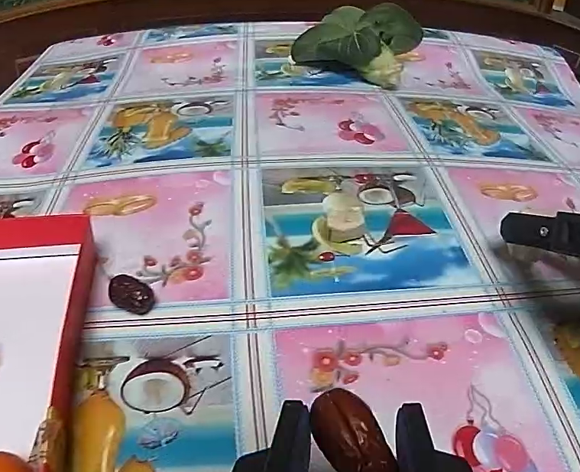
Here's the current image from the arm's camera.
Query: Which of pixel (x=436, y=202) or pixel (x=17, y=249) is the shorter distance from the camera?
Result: Pixel (x=17, y=249).
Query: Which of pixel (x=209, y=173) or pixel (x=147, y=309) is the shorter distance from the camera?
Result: Pixel (x=147, y=309).
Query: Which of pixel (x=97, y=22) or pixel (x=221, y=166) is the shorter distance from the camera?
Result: Pixel (x=221, y=166).
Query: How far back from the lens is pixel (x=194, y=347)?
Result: About 222 millimetres.
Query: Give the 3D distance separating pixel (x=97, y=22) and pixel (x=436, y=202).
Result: About 1210 millimetres.
